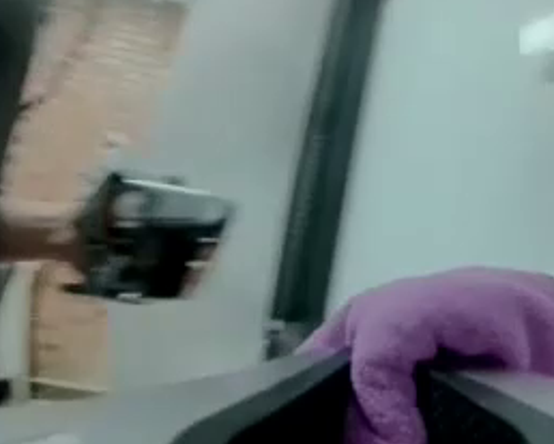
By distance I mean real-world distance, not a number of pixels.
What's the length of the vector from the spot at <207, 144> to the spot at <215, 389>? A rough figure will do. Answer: 58 centimetres
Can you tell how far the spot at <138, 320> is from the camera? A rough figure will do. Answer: 60 centimetres
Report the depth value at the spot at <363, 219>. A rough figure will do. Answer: 51 centimetres
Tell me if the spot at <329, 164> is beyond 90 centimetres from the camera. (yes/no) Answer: no
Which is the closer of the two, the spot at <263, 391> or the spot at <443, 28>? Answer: the spot at <263, 391>
